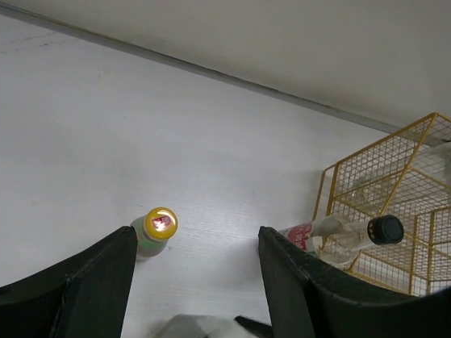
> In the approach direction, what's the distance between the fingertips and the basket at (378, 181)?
25.4 cm forward.
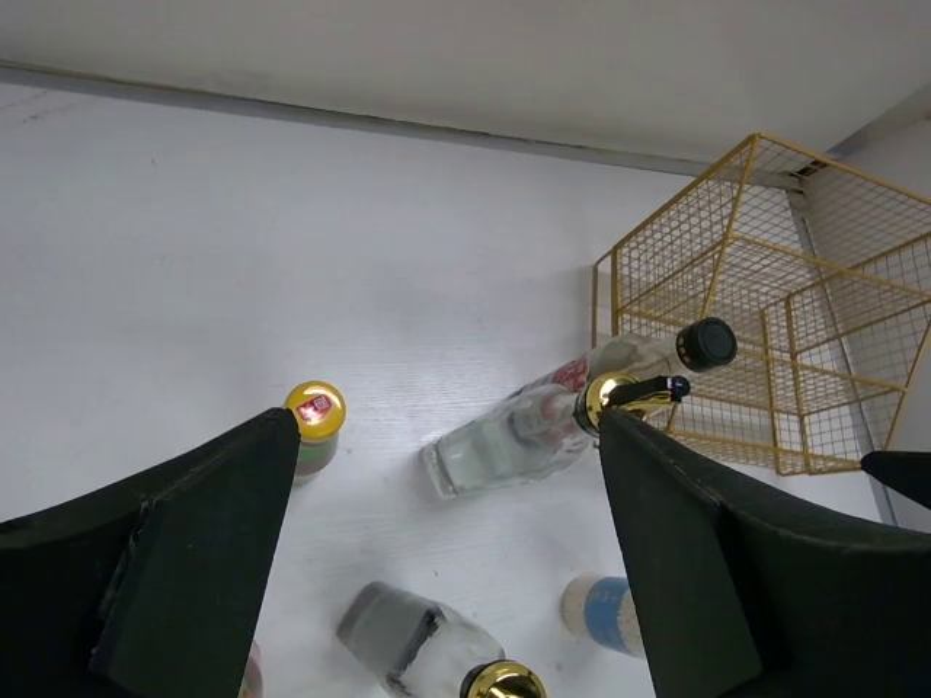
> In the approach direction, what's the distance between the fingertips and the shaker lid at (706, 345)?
13.9 cm forward.
